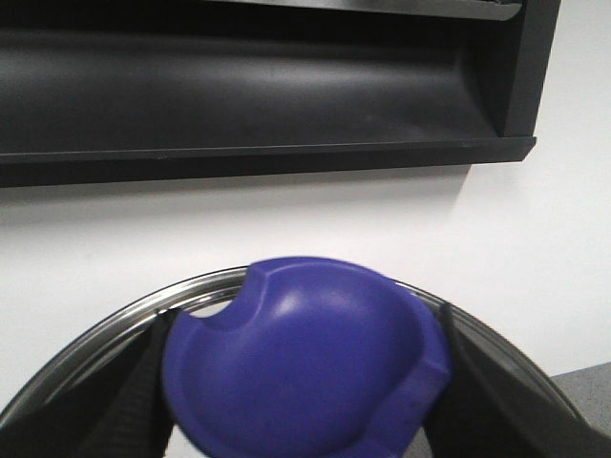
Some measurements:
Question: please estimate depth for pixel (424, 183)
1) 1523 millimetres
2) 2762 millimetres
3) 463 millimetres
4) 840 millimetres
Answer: 3

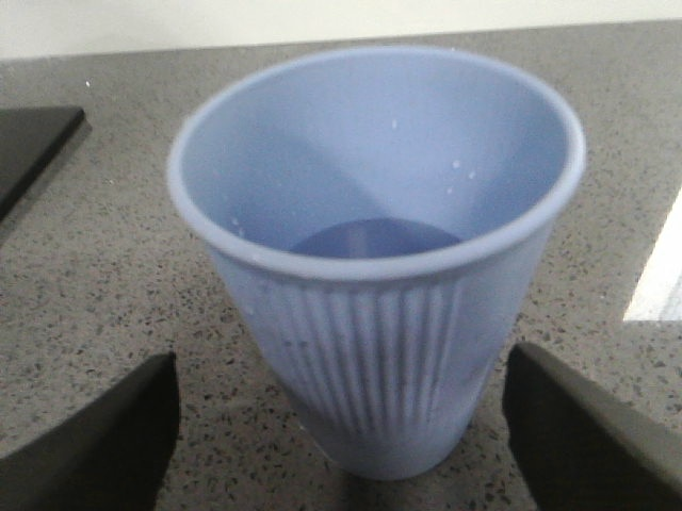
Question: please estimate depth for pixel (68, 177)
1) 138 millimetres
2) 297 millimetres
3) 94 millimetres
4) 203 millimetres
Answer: 2

